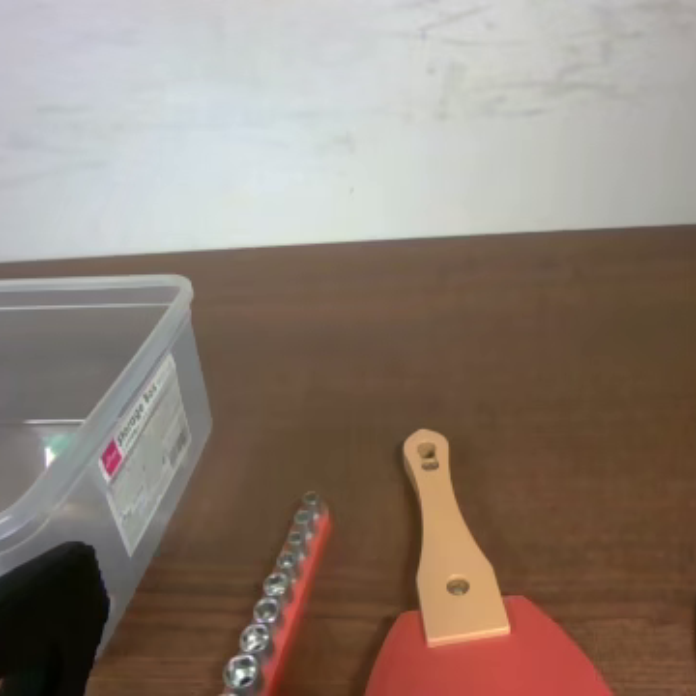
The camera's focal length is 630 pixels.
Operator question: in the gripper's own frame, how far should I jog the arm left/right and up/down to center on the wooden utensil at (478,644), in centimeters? right by 3.0 centimeters / down by 14.4 centimeters
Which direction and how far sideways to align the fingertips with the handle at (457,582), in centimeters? right by 2.4 centimeters
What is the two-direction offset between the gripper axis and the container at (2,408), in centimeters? left by 25.7 centimeters / down by 13.1 centimeters
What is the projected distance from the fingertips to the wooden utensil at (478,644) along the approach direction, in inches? about 4.3 inches
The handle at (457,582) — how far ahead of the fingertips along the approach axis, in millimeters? about 138 millimeters
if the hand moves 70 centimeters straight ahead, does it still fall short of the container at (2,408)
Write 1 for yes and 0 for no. 0
